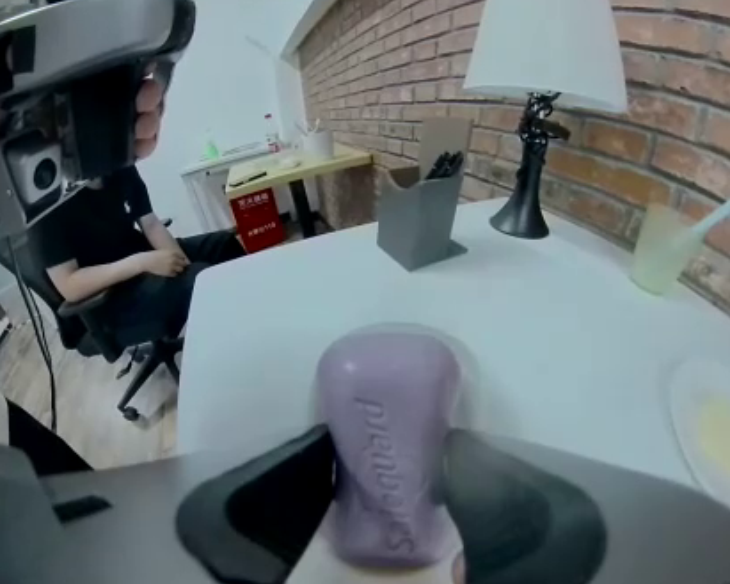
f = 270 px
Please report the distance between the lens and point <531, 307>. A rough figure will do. Its depth is about 24cm.
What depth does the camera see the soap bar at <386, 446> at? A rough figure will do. Close to 9cm.
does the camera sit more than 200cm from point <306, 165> No.
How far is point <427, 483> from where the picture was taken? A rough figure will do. Depth: 9cm.
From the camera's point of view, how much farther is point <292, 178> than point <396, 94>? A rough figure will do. Point <292, 178> is farther by 23cm.
